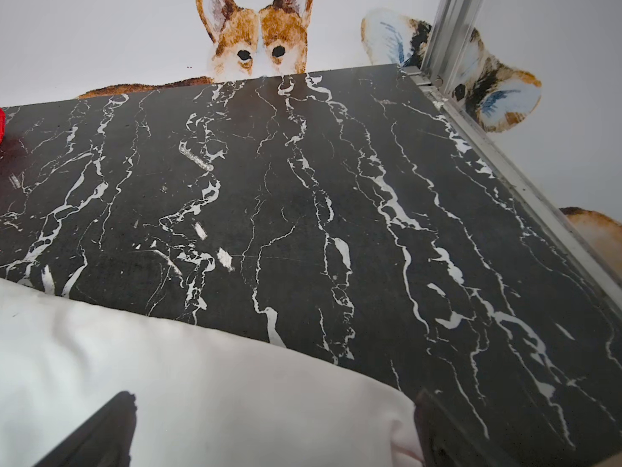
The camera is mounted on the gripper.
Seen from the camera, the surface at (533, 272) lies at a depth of 20.8 centimetres.
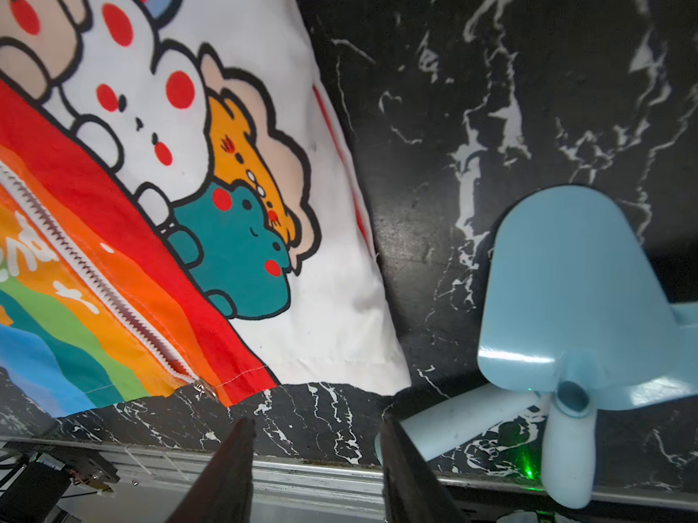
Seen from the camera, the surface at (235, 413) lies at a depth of 25.0 centimetres.
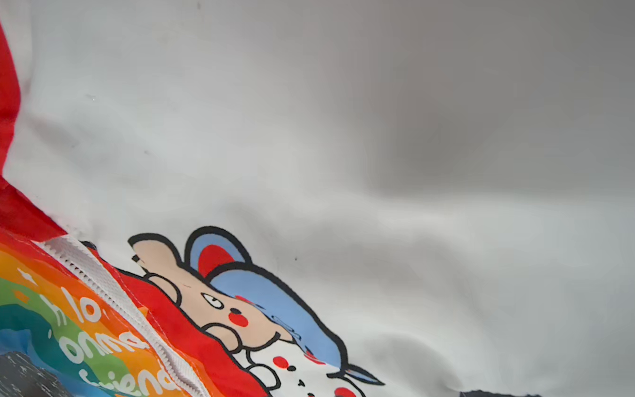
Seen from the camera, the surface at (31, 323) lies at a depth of 25.1 centimetres.
